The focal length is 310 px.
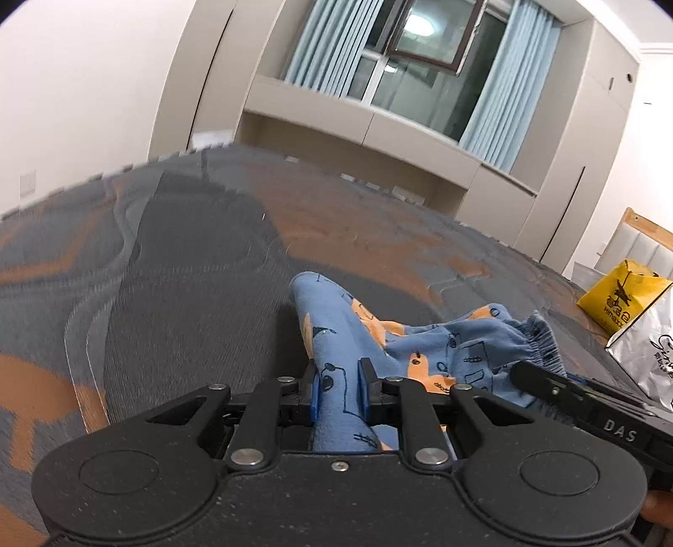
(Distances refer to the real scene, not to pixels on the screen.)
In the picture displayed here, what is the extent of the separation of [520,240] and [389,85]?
1.448 metres

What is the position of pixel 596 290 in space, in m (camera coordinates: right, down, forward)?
(0.838, 0.002, 0.794)

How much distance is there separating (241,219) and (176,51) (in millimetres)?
1670

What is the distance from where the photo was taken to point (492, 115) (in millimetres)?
1779

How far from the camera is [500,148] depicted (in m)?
1.894

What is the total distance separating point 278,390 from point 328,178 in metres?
0.969

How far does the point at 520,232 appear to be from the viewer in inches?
68.77

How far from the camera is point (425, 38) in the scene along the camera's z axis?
1728mm

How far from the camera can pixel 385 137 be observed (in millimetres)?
1510

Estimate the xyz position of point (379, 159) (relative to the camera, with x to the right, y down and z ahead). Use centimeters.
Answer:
(23.3, -82.4, 186.7)

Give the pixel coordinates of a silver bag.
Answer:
[650,358]

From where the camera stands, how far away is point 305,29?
1512 millimetres

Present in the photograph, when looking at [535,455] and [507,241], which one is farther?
[507,241]

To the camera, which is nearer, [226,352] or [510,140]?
[226,352]

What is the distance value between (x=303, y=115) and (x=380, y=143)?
16.83 inches

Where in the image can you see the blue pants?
[404,345]

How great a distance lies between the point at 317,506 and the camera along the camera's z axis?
48 millimetres

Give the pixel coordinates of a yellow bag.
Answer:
(623,299)

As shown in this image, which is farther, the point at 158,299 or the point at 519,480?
the point at 158,299

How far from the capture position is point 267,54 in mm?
1343
